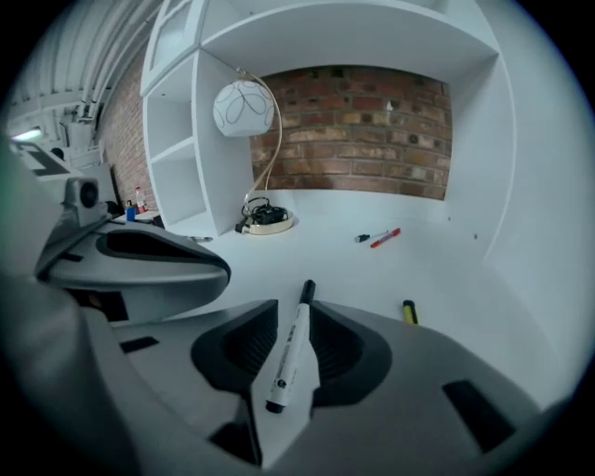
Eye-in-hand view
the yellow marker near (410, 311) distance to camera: 5.0 in
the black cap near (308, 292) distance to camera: 6.6 in
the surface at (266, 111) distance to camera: 8.8 in
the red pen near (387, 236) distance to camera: 11.8 in
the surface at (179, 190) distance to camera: 17.3 in
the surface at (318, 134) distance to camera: 17.1 in
